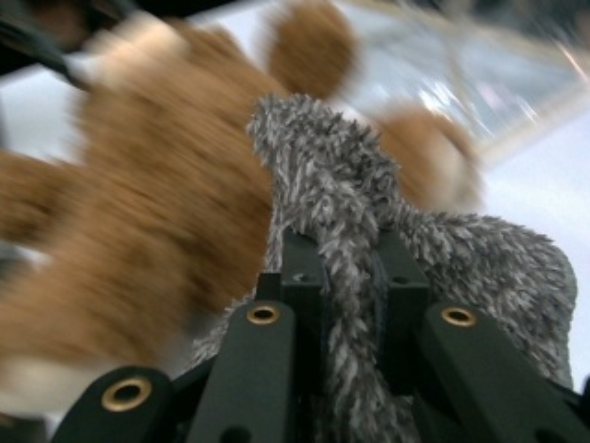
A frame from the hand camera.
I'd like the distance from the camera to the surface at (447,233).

97 millimetres

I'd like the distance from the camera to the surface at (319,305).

74 millimetres

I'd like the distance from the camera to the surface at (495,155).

322 millimetres

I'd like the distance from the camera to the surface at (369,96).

423 millimetres

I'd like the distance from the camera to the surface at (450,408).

60 millimetres

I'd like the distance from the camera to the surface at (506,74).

427 millimetres

